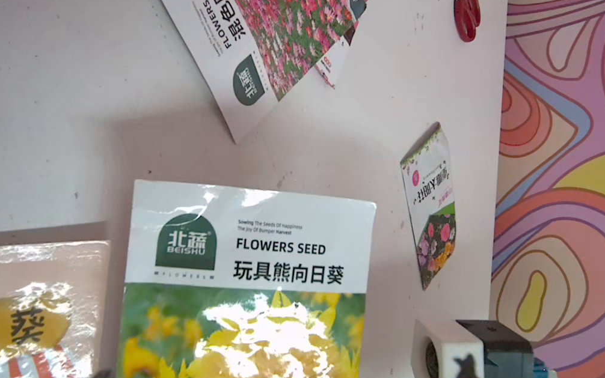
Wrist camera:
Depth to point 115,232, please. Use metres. 0.188
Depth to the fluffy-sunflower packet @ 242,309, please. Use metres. 0.180
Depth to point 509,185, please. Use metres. 0.720
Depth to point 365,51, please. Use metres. 0.343
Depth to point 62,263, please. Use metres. 0.170
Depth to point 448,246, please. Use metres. 0.498
